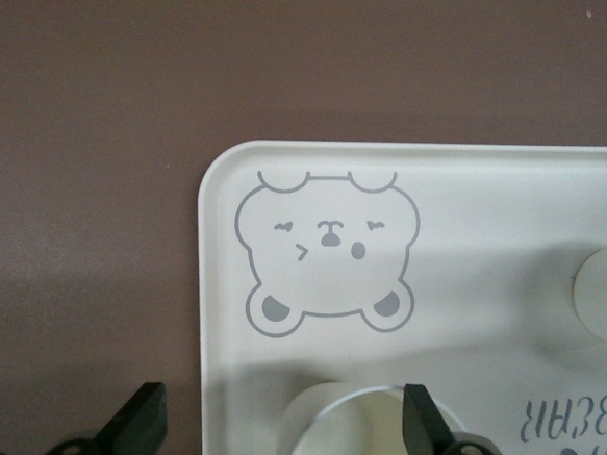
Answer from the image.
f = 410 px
Input: How far past the fingertips, in the pointing direction, is the cup near <342, 450>?
(A) 4.9 centimetres
(B) 2.6 centimetres
Output: (A)
Input: Where's the tray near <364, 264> relative to the claw, left or right?
(A) left
(B) right
Output: (B)
Input: How far forward of the tool tip is the tray, along the tool axis?
(A) 6.7 centimetres
(B) 11.7 centimetres
Output: (A)
Input: In the robot's wrist image, does the tool tip move up or down to aim at the tray?
(A) up
(B) down
Output: (A)
